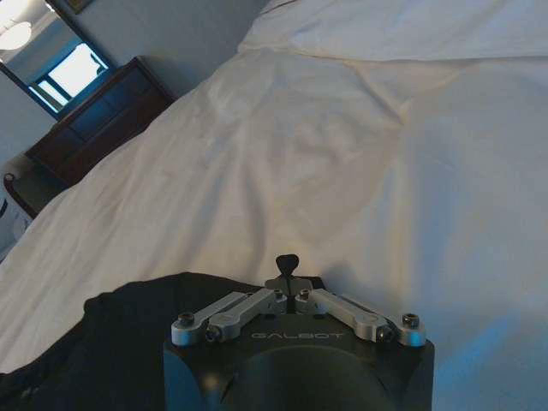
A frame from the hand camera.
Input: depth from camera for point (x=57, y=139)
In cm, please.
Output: approximately 261.5 cm
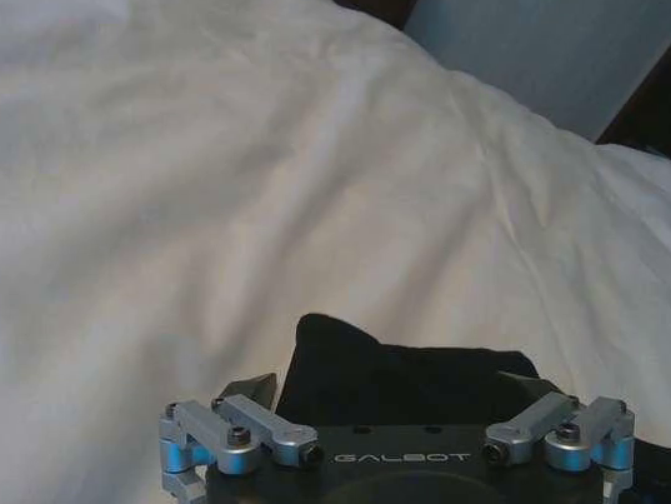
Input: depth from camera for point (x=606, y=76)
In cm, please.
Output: approximately 304.5 cm
